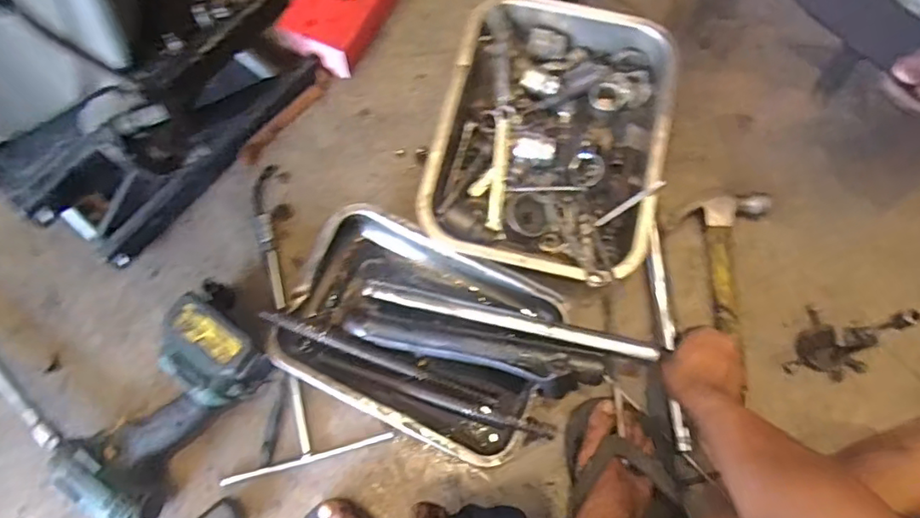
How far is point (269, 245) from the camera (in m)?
0.719
